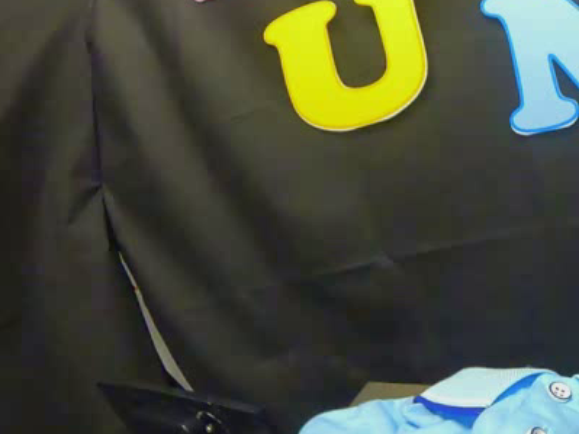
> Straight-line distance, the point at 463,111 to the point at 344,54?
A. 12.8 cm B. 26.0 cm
B.
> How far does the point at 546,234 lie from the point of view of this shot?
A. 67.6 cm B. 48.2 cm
A.
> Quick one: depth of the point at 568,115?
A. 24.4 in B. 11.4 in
A.
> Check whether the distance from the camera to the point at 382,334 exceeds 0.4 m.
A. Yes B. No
A.
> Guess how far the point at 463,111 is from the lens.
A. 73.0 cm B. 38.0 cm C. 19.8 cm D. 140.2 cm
A.
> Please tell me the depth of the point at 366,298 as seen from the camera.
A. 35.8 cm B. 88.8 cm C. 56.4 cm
B.
